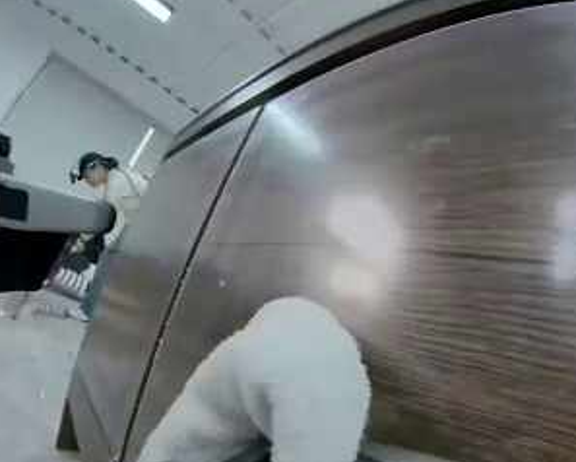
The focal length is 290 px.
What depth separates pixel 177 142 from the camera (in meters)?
0.621

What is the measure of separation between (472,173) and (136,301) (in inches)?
15.91

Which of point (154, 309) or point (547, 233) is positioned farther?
point (154, 309)

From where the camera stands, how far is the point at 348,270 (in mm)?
158

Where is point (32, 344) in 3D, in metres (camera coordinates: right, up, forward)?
(-1.147, -0.445, 1.004)

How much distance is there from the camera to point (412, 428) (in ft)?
0.309

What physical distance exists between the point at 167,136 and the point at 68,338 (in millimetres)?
3724

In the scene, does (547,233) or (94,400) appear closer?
(547,233)

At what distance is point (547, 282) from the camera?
0.089 m

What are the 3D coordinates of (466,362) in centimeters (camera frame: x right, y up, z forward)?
(7.0, -4.9, 9.6)

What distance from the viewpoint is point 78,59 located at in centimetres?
333.9

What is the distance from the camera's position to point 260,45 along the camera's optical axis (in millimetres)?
2789

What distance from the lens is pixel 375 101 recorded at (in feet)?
0.720

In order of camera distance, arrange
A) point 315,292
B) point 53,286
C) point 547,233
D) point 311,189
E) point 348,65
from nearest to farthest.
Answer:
point 547,233 → point 315,292 → point 311,189 → point 348,65 → point 53,286

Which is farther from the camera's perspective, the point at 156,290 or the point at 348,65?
the point at 156,290

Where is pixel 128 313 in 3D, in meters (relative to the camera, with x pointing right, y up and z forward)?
(-0.228, -0.110, 0.378)

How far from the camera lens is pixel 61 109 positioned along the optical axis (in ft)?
10.907

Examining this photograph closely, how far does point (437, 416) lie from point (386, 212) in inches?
4.21

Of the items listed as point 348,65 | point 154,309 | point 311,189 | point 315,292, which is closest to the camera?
point 315,292

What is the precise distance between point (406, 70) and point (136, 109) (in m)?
4.731

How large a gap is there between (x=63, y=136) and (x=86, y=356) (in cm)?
416.4

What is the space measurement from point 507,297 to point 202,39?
374.3 cm

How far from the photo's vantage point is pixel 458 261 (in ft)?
0.392
